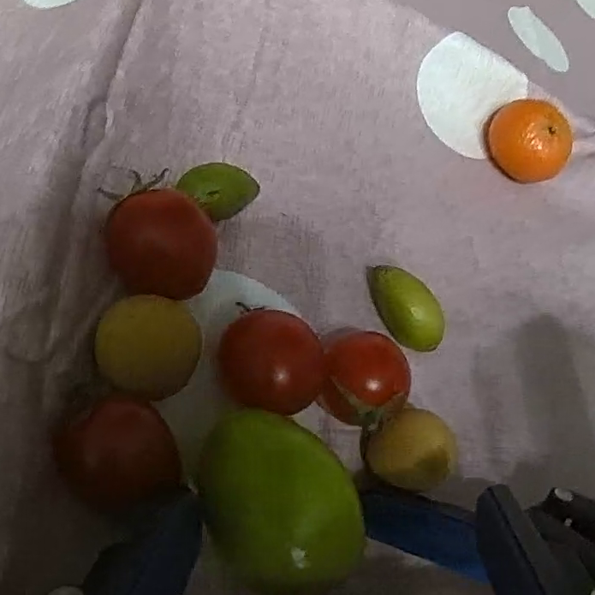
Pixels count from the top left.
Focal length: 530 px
Always grabbing the leftmost remaining item in view, which of the red tomatoes or the orange mandarin seen at column 530, row 139 gets picked second? -> the orange mandarin
A person facing toward the camera: which side of the orange mandarin seen at column 530, row 139 is the red tomatoes on for them, left or right? -> right
Treating the picture as a map oriented with north at the top, which is further south: the orange mandarin seen at column 530, row 139 or the red tomatoes? -> the red tomatoes
If I pad the canvas so the small green fruit seen at column 406, row 308 ends up centred, which side needs no padding, left or right? -> left
Which side of the photo is the small green fruit seen at column 406, row 308 not on, left or right? -> left
